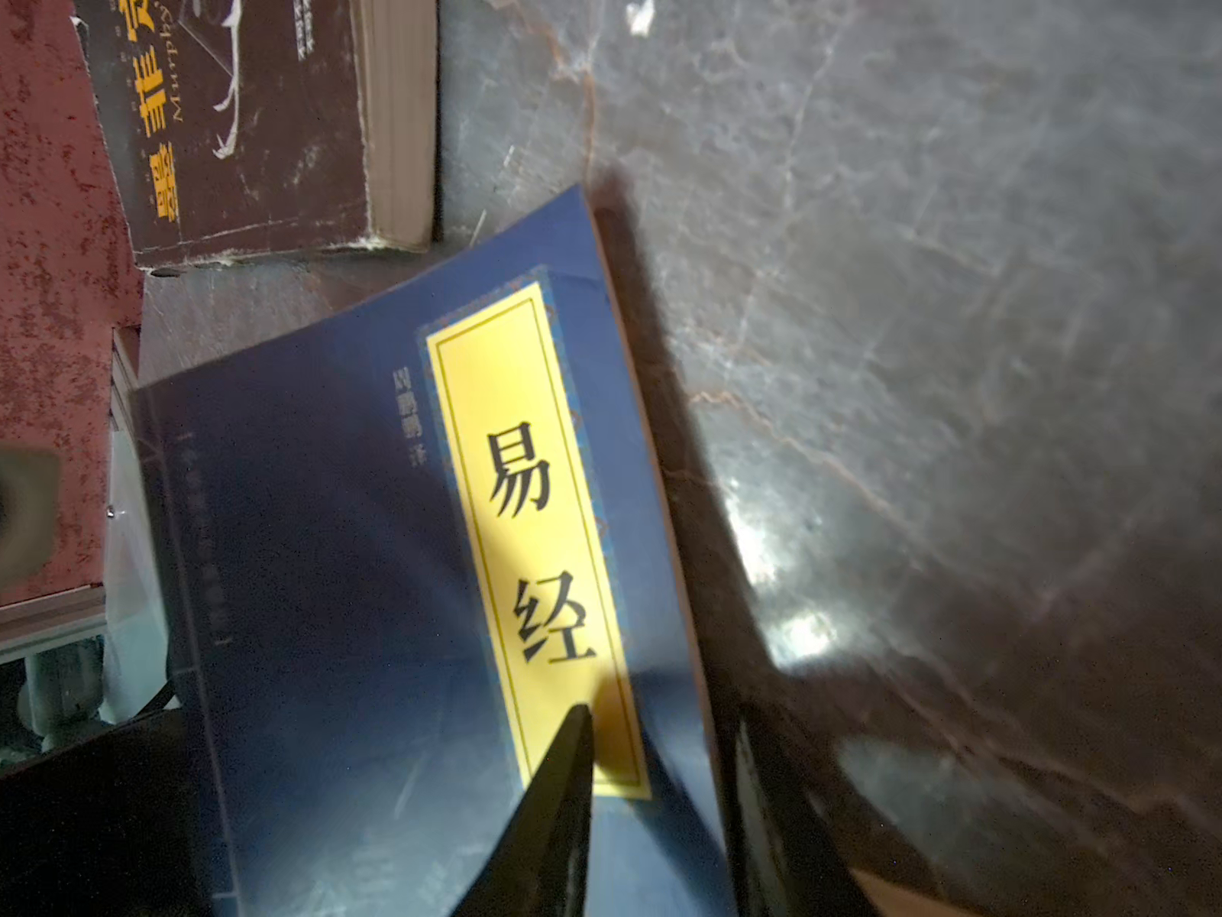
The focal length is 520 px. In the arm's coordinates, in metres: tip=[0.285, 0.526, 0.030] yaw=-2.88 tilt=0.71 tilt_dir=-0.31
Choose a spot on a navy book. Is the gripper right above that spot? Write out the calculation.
Navy book: at (412, 513)
Going straight down, the gripper lands at: (657, 742)
Gap right in the image ~ -0.057 m
Gap up in the image ~ 0.035 m
Image right, in the arm's axes = (cos(yaw), sin(yaw)) = (cos(-2.88), sin(-2.88)) = (-0.966, -0.259)
Image up, in the arm's axes = (-sin(yaw), cos(yaw)) = (0.259, -0.966)
Move = gap right * image right + gap up * image up = -0.057 * (-0.966, -0.259) + 0.035 * (0.259, -0.966) = (0.064, -0.019) m
Goal = tip + move = (0.285, 0.526) + (0.064, -0.019) = (0.349, 0.507) m
Distance to move = sqrt(0.064**2 + (-0.019)**2) = 0.067 m
Lined up (within 0.02 m)? 0.067 >= 0.02, so no
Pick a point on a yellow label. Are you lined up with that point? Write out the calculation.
Yellow label: at (498, 374)
Going straight down, the gripper lands at: (657, 742)
Gap right in the image ~ -0.035 m
Gap up in the image ~ 0.063 m
Image right, in the arm's axes = (cos(yaw), sin(yaw)) = (cos(-2.88), sin(-2.88)) = (-0.966, -0.259)
Image up, in the arm's axes = (-sin(yaw), cos(yaw)) = (0.259, -0.966)
Move = gap right * image right + gap up * image up = -0.035 * (-0.966, -0.259) + 0.063 * (0.259, -0.966) = (0.050, -0.052) m
Goal = tip + move = (0.285, 0.526) + (0.050, -0.052) = (0.335, 0.474) m
Distance to move = sqrt(0.050**2 + (-0.052)**2) = 0.072 m
Lined up (within 0.02 m)? 0.072 >= 0.02, so no
